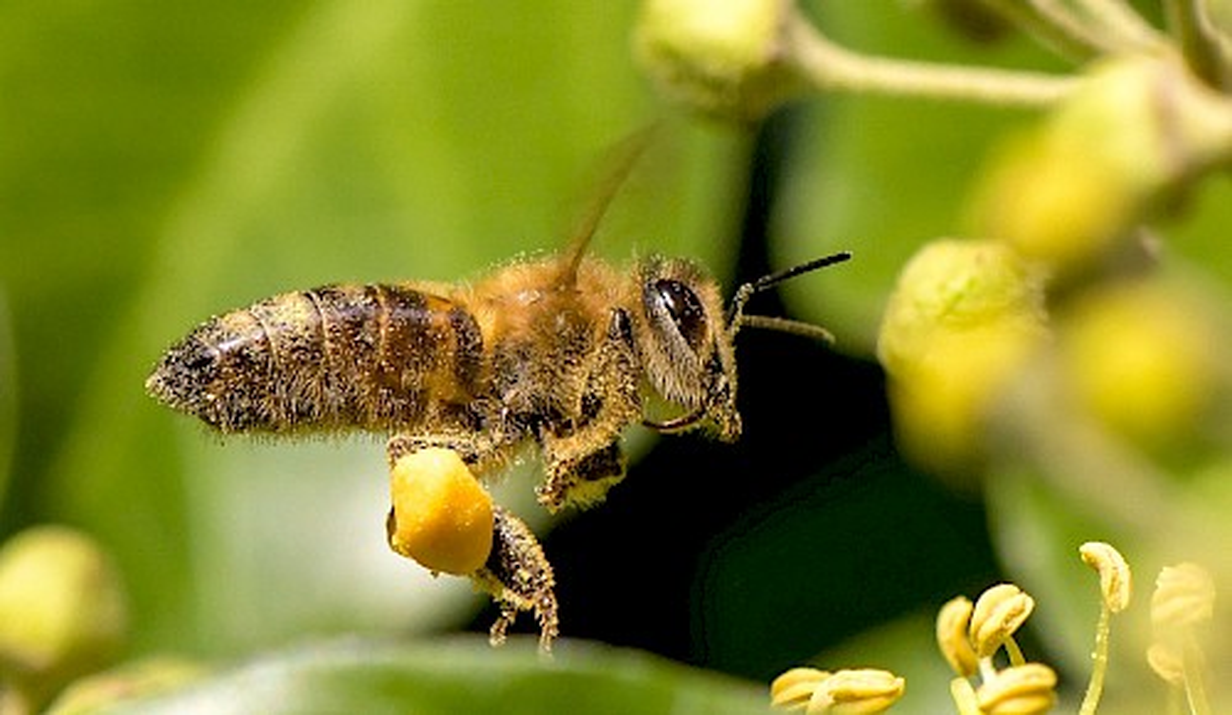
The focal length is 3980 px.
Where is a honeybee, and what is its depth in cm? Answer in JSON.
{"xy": [486, 378], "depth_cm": 8.7}
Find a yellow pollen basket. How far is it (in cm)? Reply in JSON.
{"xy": [439, 514], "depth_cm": 8.3}
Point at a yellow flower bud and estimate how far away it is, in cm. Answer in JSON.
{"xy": [957, 343], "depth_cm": 9.0}
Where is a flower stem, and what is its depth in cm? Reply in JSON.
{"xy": [912, 75], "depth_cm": 9.2}
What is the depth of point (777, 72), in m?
0.09
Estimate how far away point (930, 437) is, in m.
0.10
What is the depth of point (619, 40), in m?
0.11
